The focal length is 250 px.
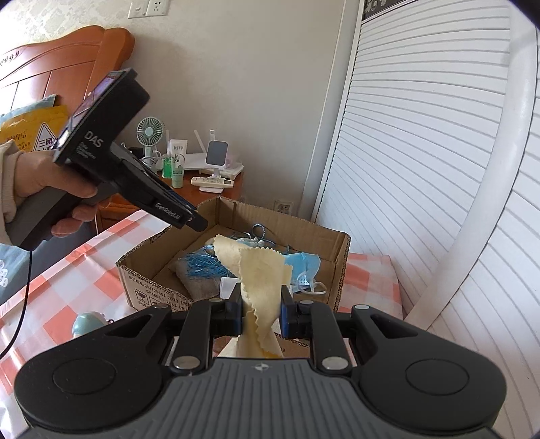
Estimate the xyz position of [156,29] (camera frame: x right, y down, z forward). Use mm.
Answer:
(-416, -801, 693)

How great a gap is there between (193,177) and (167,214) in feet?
2.314

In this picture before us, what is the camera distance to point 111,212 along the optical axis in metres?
0.645

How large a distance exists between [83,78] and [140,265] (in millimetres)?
862

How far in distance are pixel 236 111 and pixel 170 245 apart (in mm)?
735

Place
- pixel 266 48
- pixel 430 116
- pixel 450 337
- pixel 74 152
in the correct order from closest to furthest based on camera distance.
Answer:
1. pixel 74 152
2. pixel 450 337
3. pixel 430 116
4. pixel 266 48

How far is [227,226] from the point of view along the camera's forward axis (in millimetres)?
489

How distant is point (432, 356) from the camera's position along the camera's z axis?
0.050 metres

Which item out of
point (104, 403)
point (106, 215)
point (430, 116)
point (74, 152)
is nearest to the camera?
point (104, 403)

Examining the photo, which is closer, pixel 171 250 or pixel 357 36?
pixel 171 250

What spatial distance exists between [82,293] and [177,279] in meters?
0.157

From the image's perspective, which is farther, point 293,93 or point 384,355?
point 293,93

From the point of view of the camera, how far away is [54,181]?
134mm

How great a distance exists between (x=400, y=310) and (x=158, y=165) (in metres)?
0.861

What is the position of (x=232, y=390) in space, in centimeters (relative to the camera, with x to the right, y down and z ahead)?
(-0.6, 3.4, 4.7)

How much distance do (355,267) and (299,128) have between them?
2.284ft

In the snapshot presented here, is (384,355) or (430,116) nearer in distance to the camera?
(384,355)

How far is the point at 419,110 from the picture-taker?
407mm

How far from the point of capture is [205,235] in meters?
0.455

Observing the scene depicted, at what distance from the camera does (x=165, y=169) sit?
79.8 centimetres

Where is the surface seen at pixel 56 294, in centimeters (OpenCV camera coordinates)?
(-31.6, 9.7, 28.4)

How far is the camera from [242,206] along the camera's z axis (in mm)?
460

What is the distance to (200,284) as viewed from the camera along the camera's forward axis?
325mm
